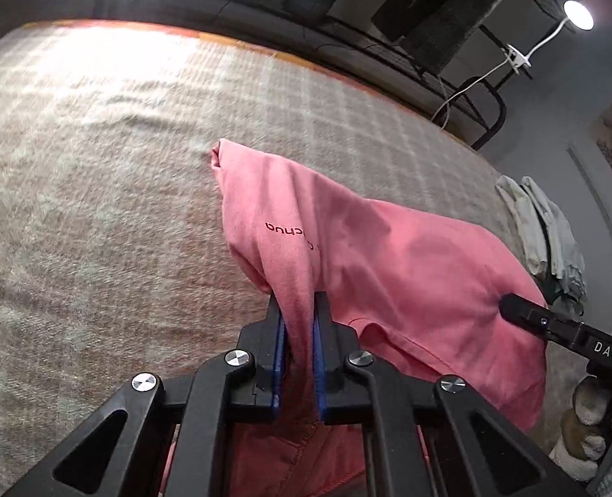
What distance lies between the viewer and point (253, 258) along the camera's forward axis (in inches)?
4.87

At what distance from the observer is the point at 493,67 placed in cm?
112.4

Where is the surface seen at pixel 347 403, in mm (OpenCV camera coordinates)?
(11, 40, 70)

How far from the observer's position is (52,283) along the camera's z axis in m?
0.118

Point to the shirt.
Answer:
[416,257]

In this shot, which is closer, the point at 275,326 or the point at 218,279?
the point at 275,326

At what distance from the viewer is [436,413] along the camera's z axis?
65 millimetres

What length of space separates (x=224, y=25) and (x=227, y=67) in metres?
0.883

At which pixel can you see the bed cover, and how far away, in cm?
[75, 207], 14.1 cm

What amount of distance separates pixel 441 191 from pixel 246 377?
326mm

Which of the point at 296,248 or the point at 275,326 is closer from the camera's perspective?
the point at 275,326

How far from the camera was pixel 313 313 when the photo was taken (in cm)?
11.2

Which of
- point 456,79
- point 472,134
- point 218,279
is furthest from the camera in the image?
point 472,134

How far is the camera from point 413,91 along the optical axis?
1.223 m

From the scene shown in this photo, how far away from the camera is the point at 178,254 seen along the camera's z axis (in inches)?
6.29

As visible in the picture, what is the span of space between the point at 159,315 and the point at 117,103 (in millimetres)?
176

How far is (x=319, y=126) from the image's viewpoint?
0.273m

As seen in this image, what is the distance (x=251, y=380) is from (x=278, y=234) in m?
0.065

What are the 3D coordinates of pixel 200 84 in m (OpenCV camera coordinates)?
(-0.098, -0.151, 0.236)
